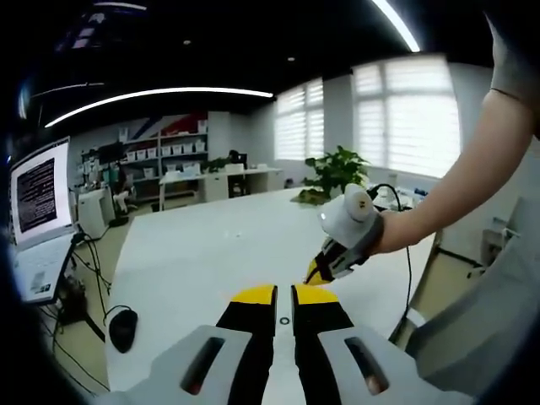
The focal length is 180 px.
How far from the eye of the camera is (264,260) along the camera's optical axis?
511 mm

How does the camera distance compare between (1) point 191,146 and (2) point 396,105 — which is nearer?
(2) point 396,105

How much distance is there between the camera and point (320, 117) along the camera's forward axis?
3.281 m

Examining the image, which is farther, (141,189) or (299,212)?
(141,189)

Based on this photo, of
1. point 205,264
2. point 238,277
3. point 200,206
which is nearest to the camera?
point 238,277

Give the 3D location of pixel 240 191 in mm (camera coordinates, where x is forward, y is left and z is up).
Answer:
(4448, 1054, 355)

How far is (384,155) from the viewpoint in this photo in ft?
7.486

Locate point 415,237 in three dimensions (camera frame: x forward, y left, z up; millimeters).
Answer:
(196, -186, -44)

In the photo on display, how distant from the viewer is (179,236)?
2.095 ft

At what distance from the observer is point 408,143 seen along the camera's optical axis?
1913 mm

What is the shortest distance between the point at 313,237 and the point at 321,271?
371 mm

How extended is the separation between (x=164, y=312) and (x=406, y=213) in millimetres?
494

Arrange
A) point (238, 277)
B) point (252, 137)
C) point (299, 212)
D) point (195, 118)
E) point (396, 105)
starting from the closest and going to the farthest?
1. point (238, 277)
2. point (299, 212)
3. point (396, 105)
4. point (195, 118)
5. point (252, 137)

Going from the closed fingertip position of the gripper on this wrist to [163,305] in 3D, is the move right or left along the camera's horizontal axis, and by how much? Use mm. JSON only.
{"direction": "left", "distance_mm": 271}

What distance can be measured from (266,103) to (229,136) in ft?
5.368

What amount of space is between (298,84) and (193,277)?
448.8cm

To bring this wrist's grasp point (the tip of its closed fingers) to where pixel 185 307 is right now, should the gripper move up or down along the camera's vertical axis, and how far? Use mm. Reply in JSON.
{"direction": "down", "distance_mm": 173}

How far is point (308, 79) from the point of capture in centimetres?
326.9

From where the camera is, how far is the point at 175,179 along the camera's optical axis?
2.789m

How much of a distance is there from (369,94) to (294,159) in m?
2.318

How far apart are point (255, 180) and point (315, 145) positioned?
5.149ft

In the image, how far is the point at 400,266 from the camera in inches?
17.04

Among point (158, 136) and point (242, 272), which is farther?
point (158, 136)

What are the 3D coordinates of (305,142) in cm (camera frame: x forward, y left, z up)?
(376.3, -50.1, 141.2)

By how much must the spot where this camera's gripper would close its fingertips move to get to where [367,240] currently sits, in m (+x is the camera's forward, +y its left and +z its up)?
(0.091, -0.116, 0.004)

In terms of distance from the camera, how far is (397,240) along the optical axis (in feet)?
0.687

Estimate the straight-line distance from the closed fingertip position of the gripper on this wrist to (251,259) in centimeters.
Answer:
41.6
